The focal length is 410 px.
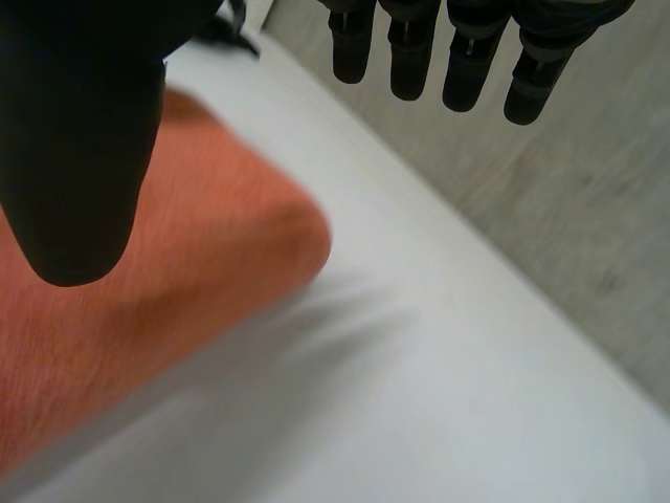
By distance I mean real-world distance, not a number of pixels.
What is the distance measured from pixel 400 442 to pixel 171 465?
12.7 centimetres

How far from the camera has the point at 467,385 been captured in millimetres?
309

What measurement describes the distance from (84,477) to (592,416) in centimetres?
41.9

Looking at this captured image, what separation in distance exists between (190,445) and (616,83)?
0.60 meters

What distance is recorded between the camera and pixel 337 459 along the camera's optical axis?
0.666ft

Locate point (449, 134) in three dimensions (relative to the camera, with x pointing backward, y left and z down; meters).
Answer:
(-0.642, -0.184, -0.177)

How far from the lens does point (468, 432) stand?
0.27 metres

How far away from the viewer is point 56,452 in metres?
0.15

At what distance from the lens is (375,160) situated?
23.83 inches

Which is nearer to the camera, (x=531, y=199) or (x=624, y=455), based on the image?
(x=624, y=455)

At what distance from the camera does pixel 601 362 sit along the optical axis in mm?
516

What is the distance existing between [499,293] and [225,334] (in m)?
0.37

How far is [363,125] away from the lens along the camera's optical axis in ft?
2.39

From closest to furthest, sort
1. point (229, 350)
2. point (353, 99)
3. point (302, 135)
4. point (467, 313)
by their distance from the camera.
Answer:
point (229, 350) < point (467, 313) < point (302, 135) < point (353, 99)

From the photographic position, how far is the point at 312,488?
0.18 metres

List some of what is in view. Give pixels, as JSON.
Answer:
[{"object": "cloth", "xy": [158, 315]}]

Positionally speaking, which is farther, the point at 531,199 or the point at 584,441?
the point at 531,199

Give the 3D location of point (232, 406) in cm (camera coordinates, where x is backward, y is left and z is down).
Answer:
(-19.5, 4.7, 7.5)
